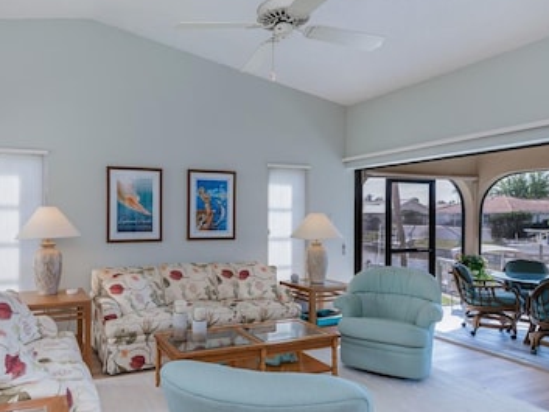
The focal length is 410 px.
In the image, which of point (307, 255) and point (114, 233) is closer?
point (114, 233)

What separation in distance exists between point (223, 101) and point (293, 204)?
5.33 ft

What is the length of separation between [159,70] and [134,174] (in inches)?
49.0

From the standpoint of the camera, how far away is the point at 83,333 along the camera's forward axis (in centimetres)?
355

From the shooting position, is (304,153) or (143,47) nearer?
(143,47)

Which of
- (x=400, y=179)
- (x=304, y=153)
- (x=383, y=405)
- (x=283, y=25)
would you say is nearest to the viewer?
(x=283, y=25)

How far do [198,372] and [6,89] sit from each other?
148 inches

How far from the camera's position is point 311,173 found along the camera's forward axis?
5.81 meters

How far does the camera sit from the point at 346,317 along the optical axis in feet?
13.0

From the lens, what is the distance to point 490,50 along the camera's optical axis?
4.44 m

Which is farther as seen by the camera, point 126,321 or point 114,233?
point 114,233

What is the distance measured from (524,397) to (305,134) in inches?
143

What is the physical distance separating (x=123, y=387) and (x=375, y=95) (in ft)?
15.1

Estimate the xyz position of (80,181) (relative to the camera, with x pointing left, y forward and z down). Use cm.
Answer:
(208, 410, -27)

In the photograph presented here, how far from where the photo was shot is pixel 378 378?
368 cm

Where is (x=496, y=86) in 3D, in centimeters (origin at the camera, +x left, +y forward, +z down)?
(-201, 448, -110)

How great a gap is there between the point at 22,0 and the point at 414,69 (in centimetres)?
400

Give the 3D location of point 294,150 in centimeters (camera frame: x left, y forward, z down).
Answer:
(-20, 566, -72)

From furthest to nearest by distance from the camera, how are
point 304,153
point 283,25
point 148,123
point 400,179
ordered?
point 400,179 → point 304,153 → point 148,123 → point 283,25

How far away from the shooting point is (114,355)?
10.9 ft

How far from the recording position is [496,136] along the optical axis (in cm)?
446

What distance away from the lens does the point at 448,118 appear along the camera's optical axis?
490 centimetres

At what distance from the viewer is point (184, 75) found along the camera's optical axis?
4.84m
